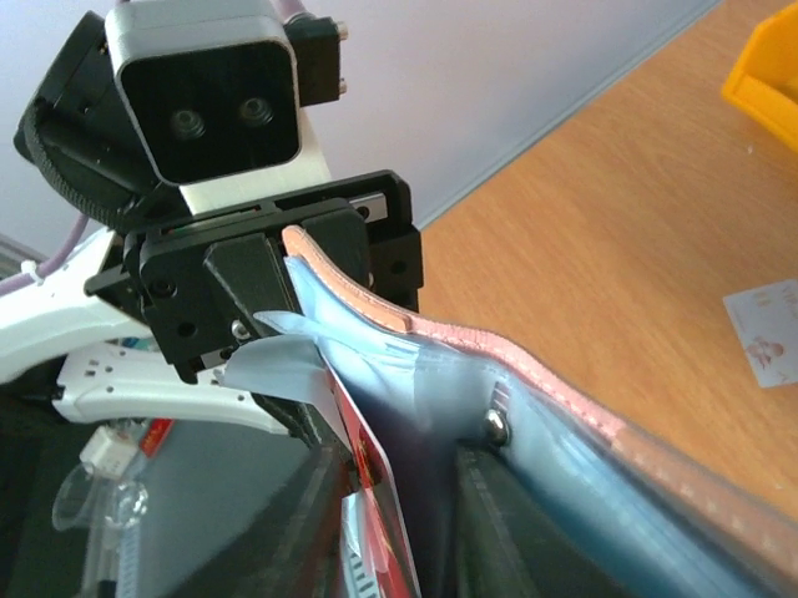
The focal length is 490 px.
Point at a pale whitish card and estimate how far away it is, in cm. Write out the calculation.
Pixel: (764, 335)
Edge pixels: (759, 286), (785, 384)
Size in the image = sqrt((785 - 759)**2 + (384 - 286)**2) = 101 px
Real size ~ 8.5 cm
Distance = focal length * real size / size in the image = 490 * 8.5 / 101 = 41.2 cm
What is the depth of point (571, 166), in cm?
59.1
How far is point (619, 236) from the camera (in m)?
0.51
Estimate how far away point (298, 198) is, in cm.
17.4
